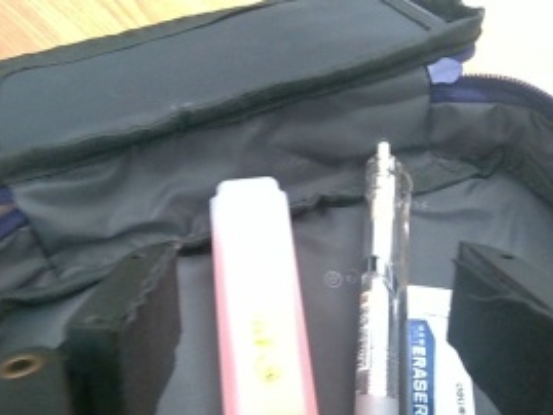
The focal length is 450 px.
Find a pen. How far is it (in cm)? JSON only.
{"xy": [375, 405], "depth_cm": 11.9}
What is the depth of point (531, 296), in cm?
7.3
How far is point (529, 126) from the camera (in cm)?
16.0
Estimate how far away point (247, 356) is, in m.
0.120
